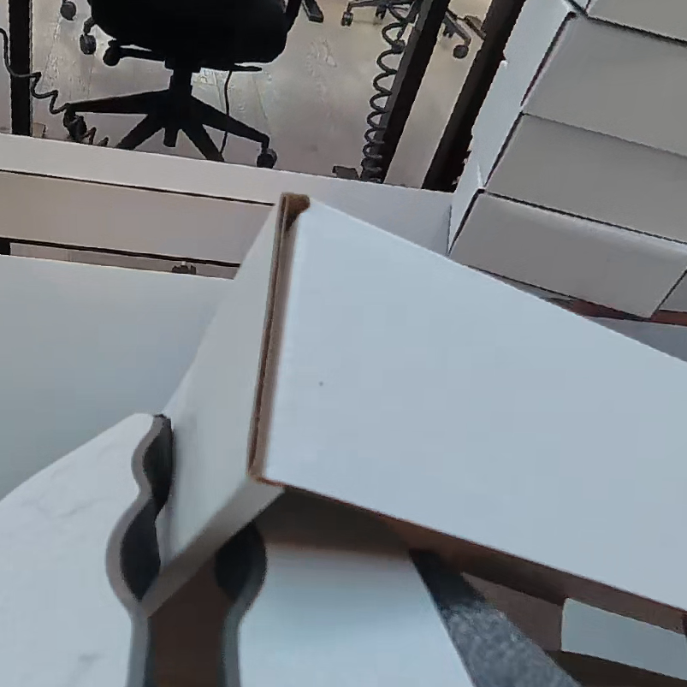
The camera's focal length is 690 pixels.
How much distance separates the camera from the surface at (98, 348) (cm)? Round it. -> 37 centimeters
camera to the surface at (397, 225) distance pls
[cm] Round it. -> 60 centimeters
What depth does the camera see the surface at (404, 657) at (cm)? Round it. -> 7 centimeters
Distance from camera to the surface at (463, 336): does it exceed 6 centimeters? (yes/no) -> yes
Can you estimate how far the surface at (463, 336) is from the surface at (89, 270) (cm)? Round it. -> 37 centimeters
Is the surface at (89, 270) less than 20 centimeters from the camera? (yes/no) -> no
